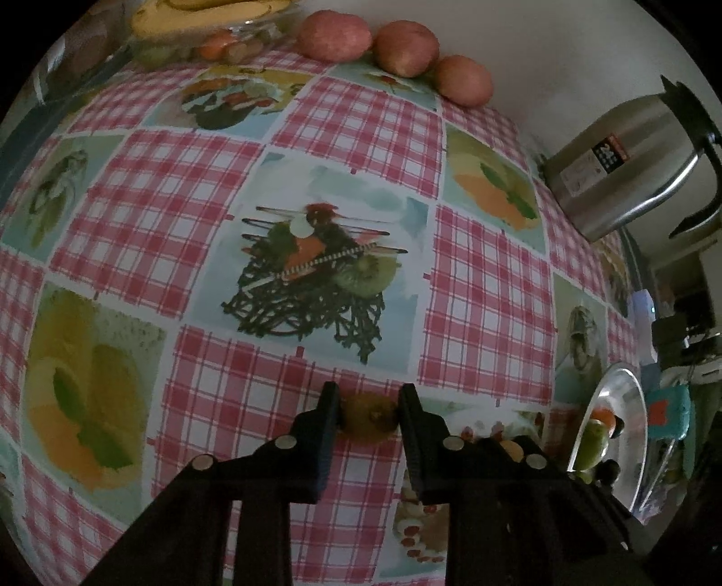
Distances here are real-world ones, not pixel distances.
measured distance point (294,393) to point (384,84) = 0.29m
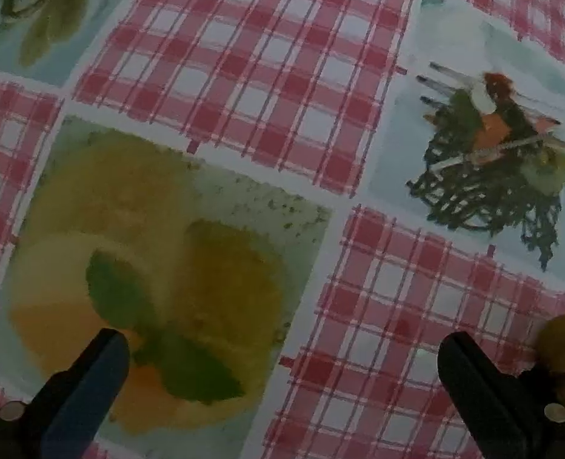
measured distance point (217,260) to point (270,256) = 0.02m
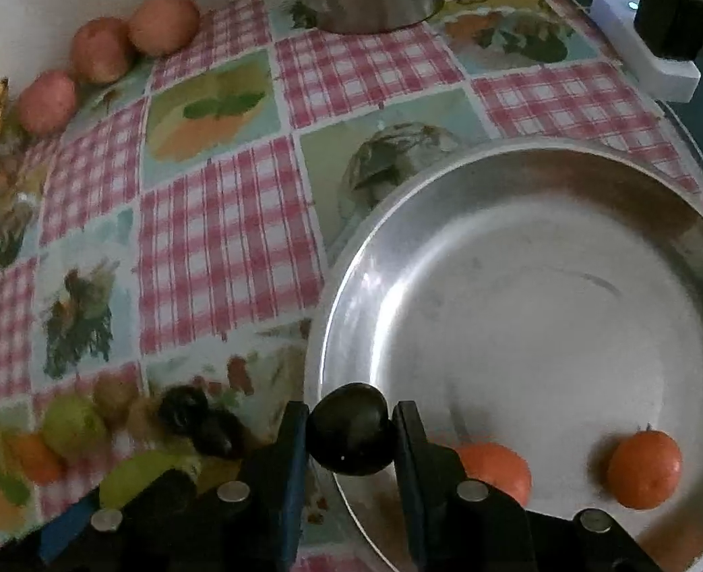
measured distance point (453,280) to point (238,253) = 0.12m
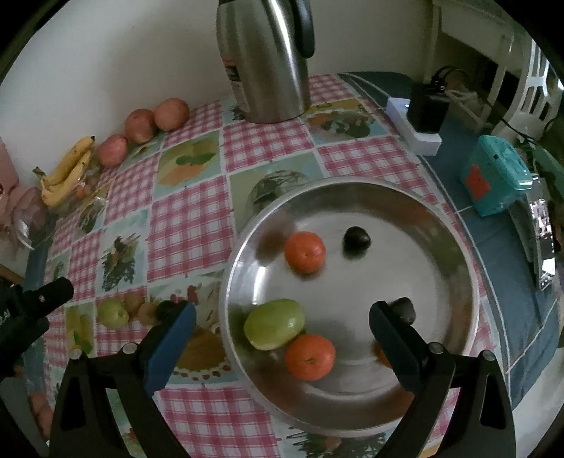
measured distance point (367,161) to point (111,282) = 0.38m
